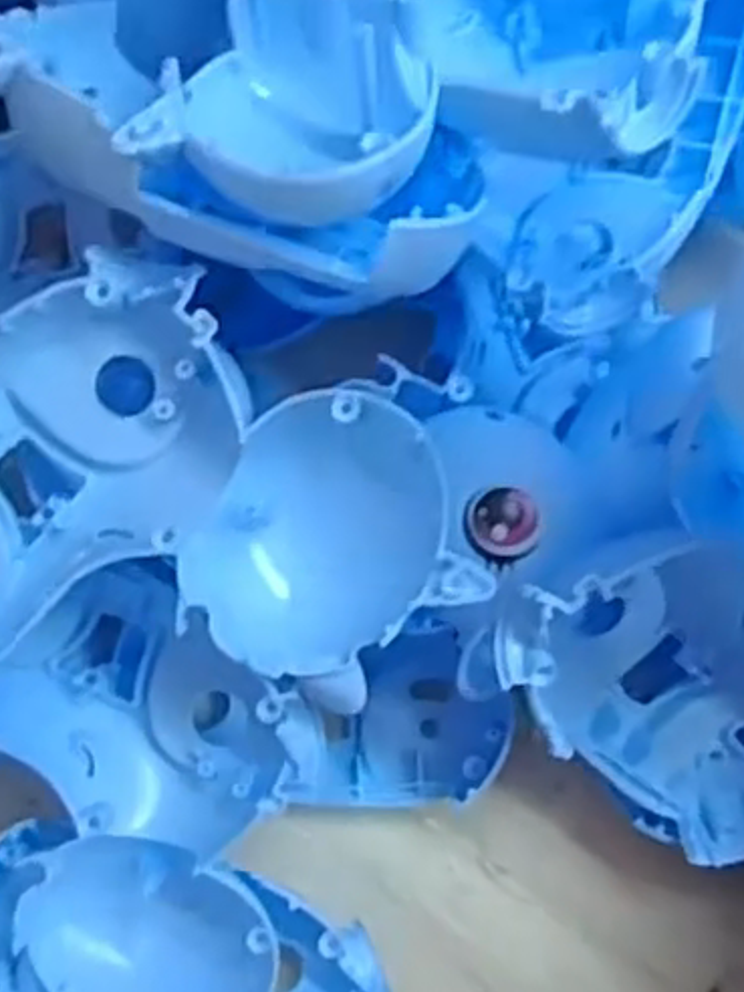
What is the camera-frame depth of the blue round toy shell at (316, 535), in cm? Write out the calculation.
Opposite edges: (182, 603), (443, 469)
Actual span parallel to the image plane ≈ 7.5 cm
Span in the image = √((443 - 182)² + (603 - 469)²) = 293 px
Focal length ≈ 1300 px
Distance from the camera = focal length · actual span / span in the image = 1300 · 7.5 / 293 = 33.3 cm
